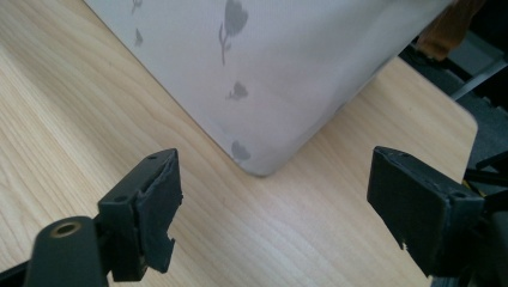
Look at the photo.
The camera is 20.1 centimeters above the table.
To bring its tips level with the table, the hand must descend 10.7 centimeters.
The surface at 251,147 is 3.6 centimeters above the table.
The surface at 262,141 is 5.0 centimeters above the table.
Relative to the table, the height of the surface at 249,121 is 5.8 centimeters.
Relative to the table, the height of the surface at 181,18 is 8.8 centimeters.
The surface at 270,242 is 0.0 centimeters above the table.
